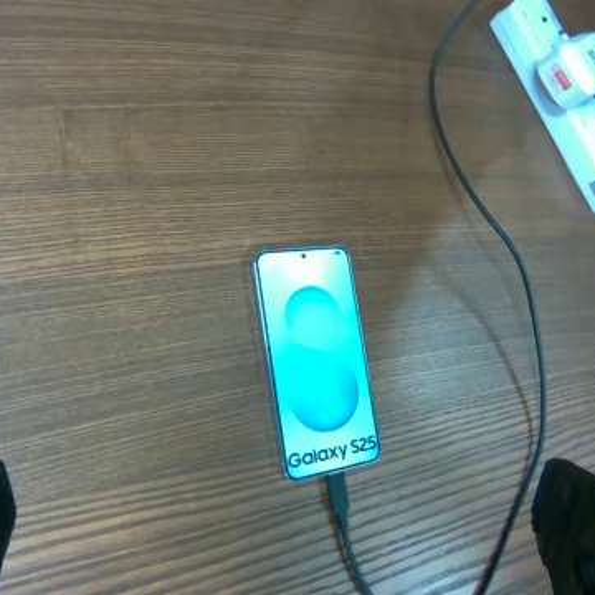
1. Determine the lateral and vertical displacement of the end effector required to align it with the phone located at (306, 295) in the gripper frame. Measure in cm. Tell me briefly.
Move 1.9 cm to the right and 8.0 cm down.
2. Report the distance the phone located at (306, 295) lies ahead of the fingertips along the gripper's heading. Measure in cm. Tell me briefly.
It's 24.6 cm.
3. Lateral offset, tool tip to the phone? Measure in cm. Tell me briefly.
From here, 1.9 cm to the right.
